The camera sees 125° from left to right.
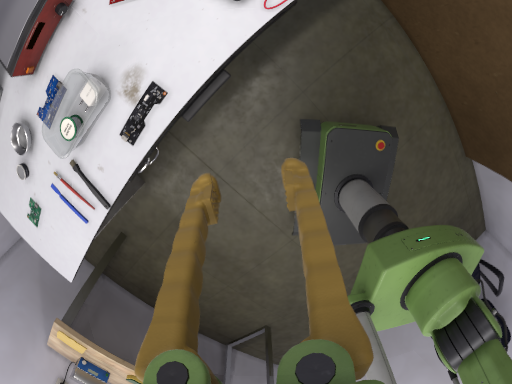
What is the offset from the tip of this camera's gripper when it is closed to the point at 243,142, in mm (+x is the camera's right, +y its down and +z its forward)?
(-58, -238, 966)

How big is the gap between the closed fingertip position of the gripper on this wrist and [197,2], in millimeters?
327

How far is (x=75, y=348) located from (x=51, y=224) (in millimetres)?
815

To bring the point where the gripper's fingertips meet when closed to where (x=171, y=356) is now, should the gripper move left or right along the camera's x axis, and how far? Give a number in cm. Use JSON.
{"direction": "left", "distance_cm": 1.8}

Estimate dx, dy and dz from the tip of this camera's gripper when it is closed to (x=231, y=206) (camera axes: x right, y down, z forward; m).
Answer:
(-0.132, 0.088, 1.121)

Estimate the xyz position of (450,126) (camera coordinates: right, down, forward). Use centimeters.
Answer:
(122.0, -41.1, 107.2)

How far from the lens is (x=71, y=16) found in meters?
0.259

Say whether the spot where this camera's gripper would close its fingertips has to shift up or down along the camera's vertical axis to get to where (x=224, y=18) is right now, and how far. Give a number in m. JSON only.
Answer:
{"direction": "up", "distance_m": 0.265}

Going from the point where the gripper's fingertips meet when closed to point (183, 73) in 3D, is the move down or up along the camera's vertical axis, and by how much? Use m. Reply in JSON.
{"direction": "up", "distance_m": 0.185}

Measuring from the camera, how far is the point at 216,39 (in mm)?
311

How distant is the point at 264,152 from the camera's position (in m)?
1.163

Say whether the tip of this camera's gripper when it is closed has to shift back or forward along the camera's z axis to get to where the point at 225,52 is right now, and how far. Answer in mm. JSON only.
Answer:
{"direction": "forward", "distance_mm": 147}

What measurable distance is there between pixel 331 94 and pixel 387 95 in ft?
1.059

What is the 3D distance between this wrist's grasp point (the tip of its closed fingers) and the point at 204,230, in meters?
0.061

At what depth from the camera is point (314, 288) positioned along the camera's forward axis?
2.63 inches

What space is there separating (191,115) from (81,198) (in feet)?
1.018

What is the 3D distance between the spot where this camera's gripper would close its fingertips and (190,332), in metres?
0.122

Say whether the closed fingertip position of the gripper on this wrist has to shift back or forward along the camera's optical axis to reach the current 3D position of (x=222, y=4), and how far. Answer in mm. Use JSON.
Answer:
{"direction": "forward", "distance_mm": 111}

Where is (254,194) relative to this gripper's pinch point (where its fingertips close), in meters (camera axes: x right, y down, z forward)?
(-0.004, 0.021, 1.090)

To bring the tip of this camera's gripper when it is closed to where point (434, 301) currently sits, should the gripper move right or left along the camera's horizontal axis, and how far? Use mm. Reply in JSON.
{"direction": "right", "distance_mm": 379}
